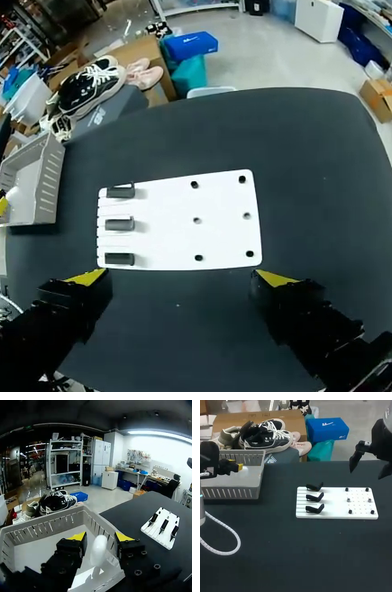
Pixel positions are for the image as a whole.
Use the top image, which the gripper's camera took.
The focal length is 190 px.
How much is the width of the board at (178,219)? Report lengths in centimeters. Answer in a sentence. -> In reality, the board at (178,219) is 15.9 centimetres wide.
what depth is the board at (178,219) at
Report lengths in centimeters. Answer in a sentence. -> The board at (178,219) sits 31.8 centimetres from the camera.
